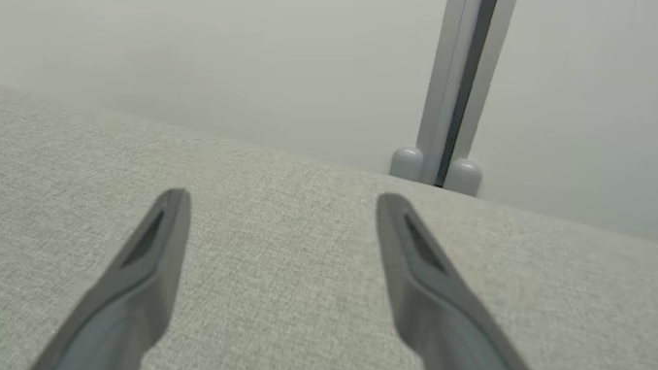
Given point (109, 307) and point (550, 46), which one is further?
point (550, 46)

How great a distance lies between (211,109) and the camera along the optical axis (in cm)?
67.5

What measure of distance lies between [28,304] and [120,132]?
184 mm

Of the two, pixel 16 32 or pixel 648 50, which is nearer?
pixel 648 50

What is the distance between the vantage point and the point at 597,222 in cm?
57.7

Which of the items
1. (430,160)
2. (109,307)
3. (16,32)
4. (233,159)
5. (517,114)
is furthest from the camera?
(16,32)

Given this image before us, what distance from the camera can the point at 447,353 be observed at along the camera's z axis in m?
0.07

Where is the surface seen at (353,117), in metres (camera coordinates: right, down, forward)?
(0.030, -0.087, 0.609)

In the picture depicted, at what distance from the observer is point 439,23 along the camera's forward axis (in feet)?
1.72

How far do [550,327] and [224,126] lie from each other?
0.55m

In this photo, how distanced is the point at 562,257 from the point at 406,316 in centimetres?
21.7

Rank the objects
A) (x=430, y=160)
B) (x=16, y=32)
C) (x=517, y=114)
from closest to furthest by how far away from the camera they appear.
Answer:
1. (x=517, y=114)
2. (x=430, y=160)
3. (x=16, y=32)

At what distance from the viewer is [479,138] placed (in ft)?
1.88

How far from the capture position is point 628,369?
0.660 ft

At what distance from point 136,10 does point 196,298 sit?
1.827 feet

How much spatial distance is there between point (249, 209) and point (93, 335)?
200 mm

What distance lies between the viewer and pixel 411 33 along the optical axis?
0.54 m

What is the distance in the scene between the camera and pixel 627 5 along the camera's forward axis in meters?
0.46

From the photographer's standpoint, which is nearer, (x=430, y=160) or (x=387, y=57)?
(x=387, y=57)

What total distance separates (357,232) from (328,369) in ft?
0.30

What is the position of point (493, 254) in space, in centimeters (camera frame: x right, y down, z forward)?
(8.7, 3.7, 26.1)

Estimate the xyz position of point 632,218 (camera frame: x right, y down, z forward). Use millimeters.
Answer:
(342, 37, 562)

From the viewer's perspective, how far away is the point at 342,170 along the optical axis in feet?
1.10
